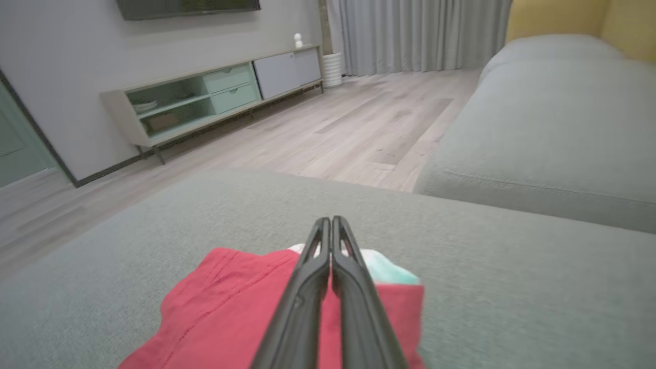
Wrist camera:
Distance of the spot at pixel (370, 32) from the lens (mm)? That's 3216 millimetres.
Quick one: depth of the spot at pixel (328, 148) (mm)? About 1483 millimetres.
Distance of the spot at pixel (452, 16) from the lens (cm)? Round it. Estimated at 269 centimetres.
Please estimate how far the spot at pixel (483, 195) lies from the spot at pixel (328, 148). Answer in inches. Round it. Straight line: 46 inches.
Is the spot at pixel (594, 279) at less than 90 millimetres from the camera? No
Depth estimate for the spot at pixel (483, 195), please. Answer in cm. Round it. Approximately 39 centimetres.
